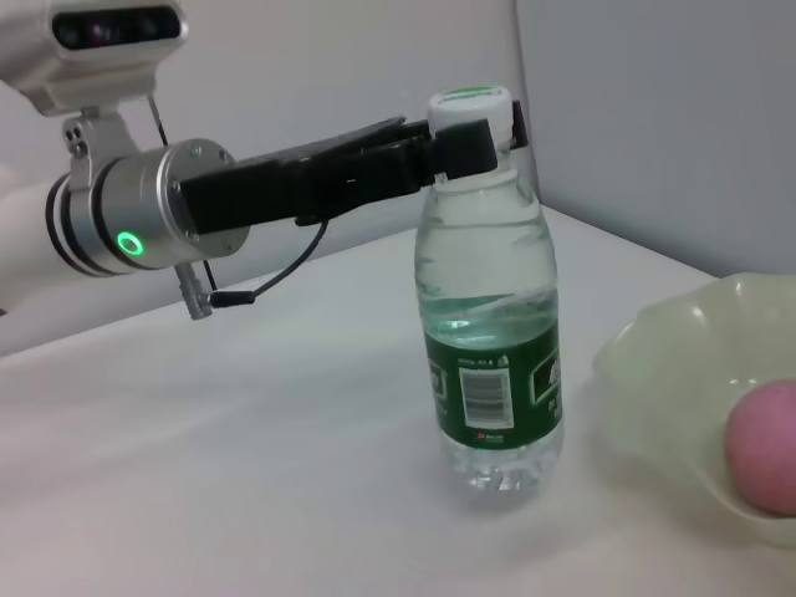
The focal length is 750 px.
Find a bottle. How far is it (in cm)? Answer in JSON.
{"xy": [485, 255], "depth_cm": 32.2}
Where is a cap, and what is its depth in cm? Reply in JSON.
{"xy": [488, 102], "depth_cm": 29.7}
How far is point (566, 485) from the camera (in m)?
0.411
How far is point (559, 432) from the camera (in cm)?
37.7
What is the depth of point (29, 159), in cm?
68.0
